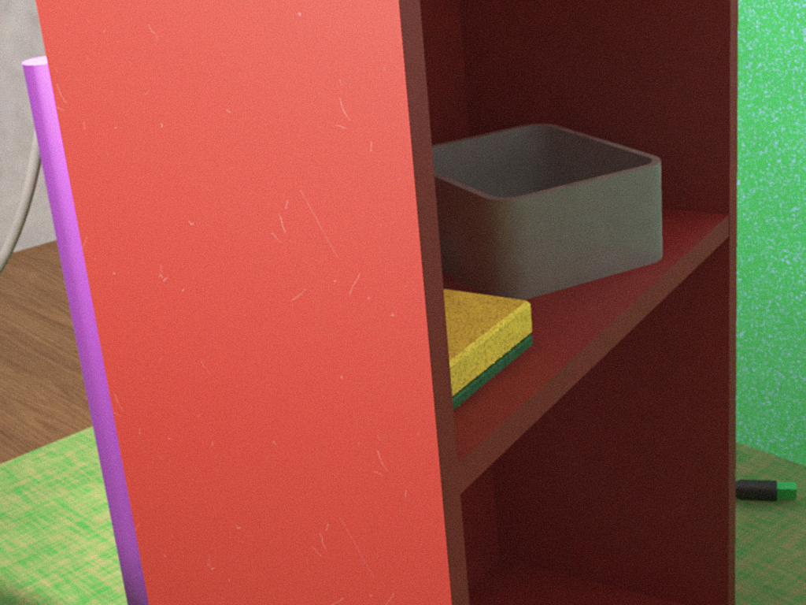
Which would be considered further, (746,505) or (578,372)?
(746,505)

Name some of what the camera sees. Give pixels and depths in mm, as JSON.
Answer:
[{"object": "plug", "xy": [765, 490], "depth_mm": 1090}]

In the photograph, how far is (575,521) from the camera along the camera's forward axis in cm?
97.4

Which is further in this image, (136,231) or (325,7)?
(136,231)

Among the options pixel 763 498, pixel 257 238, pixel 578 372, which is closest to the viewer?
pixel 257 238

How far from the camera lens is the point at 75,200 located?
0.596 m

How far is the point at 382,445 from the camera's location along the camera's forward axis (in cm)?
55.0

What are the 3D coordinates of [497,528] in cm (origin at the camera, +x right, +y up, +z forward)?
(7.4, -17.5, 101.7)

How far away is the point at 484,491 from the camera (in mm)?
991

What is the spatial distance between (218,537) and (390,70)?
260 mm

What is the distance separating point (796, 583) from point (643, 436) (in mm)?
187

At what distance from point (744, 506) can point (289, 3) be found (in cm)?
73.9

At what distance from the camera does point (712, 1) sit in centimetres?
78.0

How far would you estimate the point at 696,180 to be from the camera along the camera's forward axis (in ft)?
2.712

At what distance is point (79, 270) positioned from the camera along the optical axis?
0.839 m

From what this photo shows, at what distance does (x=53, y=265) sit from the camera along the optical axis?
4.133 m

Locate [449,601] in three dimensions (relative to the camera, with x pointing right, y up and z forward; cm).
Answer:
(2.0, -12.8, 56.2)

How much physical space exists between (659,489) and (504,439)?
370 mm
